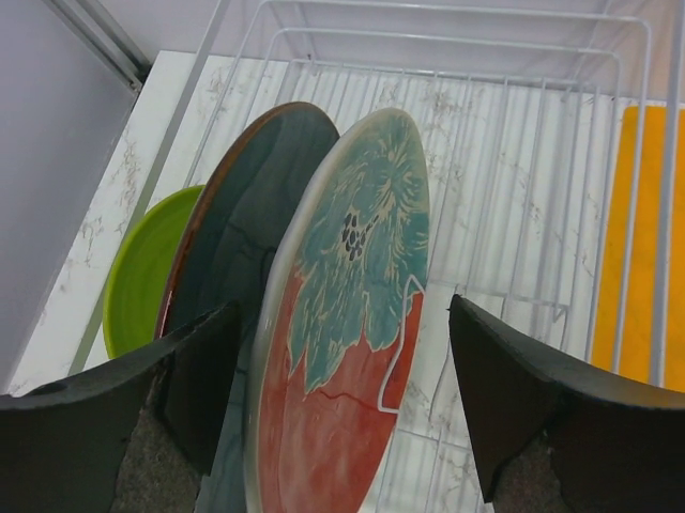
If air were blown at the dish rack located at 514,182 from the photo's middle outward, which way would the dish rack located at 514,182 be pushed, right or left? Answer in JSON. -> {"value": "right"}
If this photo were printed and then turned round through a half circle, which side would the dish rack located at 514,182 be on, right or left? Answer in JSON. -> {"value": "left"}
